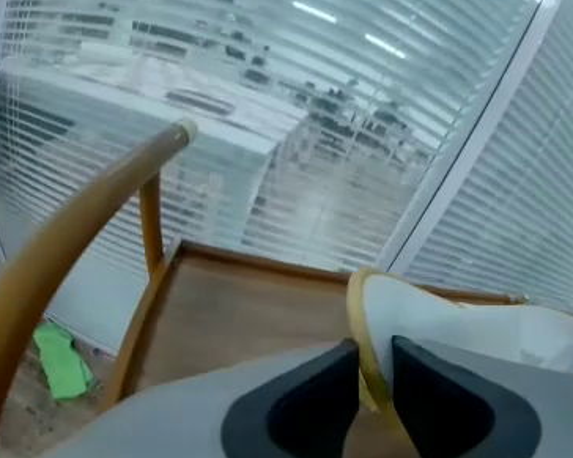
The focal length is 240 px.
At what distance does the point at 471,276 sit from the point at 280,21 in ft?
2.08

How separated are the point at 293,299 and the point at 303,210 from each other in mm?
198

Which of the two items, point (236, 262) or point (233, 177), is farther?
point (233, 177)

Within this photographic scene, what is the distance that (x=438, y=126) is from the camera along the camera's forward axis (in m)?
0.30

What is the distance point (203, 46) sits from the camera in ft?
0.96

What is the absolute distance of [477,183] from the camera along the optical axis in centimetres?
33.1

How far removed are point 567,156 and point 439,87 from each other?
35.0 cm

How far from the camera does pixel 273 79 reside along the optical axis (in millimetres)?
309

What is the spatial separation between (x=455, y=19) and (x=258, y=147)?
0.35 m

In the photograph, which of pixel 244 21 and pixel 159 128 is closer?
pixel 244 21

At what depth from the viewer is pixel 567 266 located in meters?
0.39

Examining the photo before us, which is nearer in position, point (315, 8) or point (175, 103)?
point (315, 8)

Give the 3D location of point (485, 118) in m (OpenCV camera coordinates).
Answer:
(0.296, -0.177, 0.259)

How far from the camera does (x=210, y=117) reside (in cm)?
34.9

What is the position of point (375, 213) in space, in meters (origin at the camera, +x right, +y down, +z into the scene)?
(0.155, -0.028, 0.398)

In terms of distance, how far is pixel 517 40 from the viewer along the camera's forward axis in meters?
0.18

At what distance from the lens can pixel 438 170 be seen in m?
0.33
